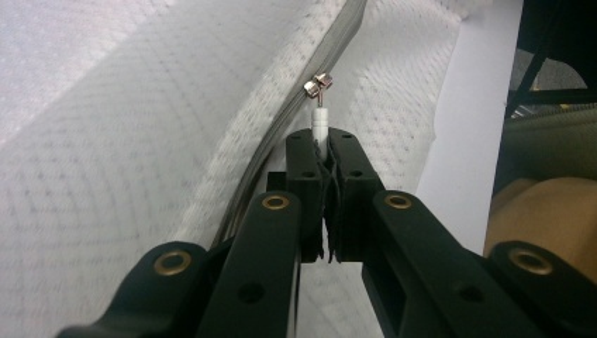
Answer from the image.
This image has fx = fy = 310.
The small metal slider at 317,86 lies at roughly 118 millimeters from the camera.
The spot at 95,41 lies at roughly 142 millimeters from the camera.
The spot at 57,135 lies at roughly 125 millimeters from the camera.
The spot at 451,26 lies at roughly 217 millimeters from the camera.
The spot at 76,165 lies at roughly 123 millimeters from the camera.
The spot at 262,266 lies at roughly 56 millimeters from the camera.
